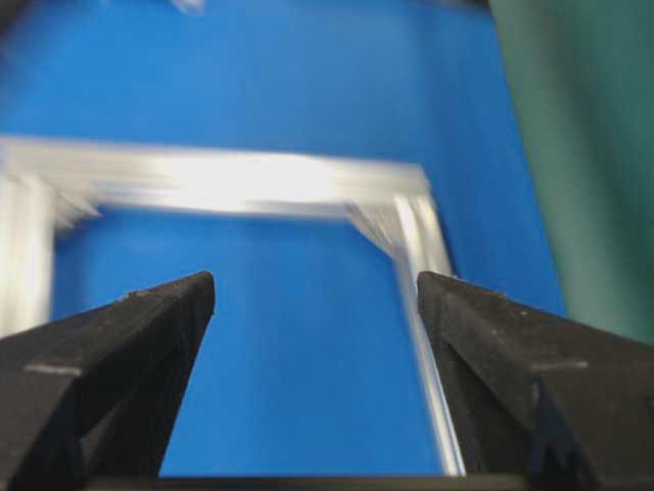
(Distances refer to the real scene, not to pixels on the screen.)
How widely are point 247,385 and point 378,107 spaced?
273mm

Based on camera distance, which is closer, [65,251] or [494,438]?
[494,438]

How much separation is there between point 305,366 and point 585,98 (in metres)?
0.323

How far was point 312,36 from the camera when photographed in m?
0.588

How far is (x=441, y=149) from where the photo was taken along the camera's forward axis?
1.842 feet

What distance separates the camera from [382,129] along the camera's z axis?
0.553 meters

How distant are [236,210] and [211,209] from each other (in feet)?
0.058

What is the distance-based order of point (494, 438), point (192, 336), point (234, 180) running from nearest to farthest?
1. point (494, 438)
2. point (192, 336)
3. point (234, 180)

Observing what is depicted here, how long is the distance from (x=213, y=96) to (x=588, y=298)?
1.068 feet

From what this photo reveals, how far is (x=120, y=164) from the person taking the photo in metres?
0.439

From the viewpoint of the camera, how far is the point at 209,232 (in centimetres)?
45.8

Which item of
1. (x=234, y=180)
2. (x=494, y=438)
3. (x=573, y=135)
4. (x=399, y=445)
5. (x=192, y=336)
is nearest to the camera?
(x=494, y=438)

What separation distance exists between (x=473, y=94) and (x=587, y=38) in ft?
0.345

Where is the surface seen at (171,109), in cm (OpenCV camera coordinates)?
(-11.4, -10.9, 50.1)

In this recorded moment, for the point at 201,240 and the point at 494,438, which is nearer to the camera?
the point at 494,438

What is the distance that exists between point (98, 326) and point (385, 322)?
0.365 meters

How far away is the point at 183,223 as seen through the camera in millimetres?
456

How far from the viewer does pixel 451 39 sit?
25.30 inches

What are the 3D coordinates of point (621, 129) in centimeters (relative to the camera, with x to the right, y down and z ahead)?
(23.0, -9.6, 51.2)

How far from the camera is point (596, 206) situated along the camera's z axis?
1.679 feet

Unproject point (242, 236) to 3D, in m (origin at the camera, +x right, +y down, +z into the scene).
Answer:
(-0.056, -0.012, 0.465)

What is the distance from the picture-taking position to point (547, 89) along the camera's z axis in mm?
579

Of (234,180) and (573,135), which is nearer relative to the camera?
(234,180)
